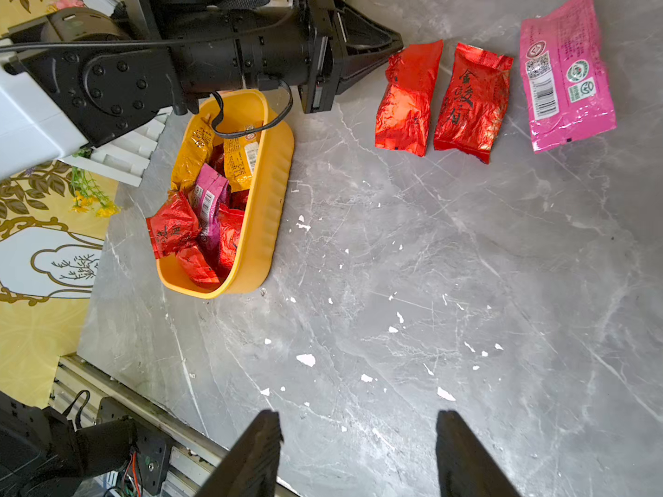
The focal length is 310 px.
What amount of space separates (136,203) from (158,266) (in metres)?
0.282

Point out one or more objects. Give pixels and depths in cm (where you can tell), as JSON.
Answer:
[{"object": "red tea bag", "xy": [409, 98], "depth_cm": 30.2}, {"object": "grey table", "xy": [475, 305], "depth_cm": 27.1}, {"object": "storage box", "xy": [274, 199], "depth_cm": 39.3}, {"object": "pink bag", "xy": [564, 70], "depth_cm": 22.8}, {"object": "black cable", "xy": [235, 135]}]

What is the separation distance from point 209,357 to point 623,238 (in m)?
0.471

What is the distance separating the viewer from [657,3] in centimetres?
23.5

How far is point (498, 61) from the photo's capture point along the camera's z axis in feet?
0.928

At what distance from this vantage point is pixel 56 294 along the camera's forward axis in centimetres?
68.1

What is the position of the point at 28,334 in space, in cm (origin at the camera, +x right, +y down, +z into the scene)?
(-58.8, 15.6, 65.0)

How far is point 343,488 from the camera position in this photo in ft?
1.011

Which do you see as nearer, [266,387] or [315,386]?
[315,386]

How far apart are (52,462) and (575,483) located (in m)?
0.517

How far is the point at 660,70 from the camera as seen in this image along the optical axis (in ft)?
0.743

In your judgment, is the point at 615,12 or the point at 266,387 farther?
the point at 266,387

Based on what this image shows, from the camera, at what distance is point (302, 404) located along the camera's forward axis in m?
0.351

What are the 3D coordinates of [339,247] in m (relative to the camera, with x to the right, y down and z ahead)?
(0.011, -0.001, 0.360)

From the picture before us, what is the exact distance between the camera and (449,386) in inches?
10.68

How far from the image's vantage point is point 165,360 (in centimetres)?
49.7

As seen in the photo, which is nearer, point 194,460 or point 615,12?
point 615,12

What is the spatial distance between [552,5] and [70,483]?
70.8 centimetres
